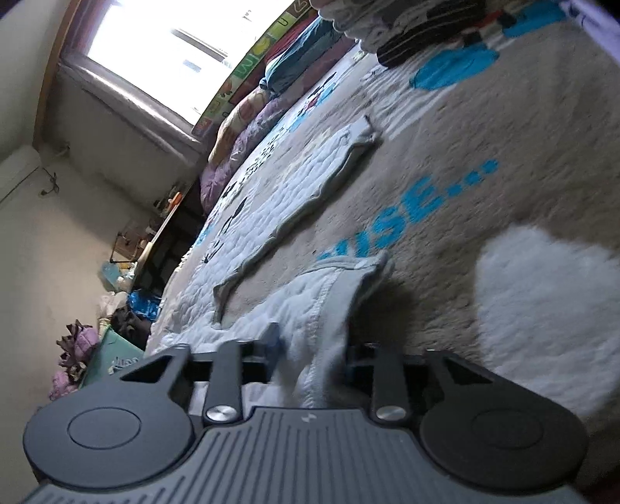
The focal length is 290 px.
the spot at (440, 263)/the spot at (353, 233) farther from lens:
The spot at (353, 233).
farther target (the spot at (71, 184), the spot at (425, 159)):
The spot at (71, 184).
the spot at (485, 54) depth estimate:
15.3 cm.
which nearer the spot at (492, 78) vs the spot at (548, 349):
The spot at (548, 349).
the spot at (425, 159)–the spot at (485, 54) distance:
12.6 cm.
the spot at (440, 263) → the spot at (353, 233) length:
7.7 cm.
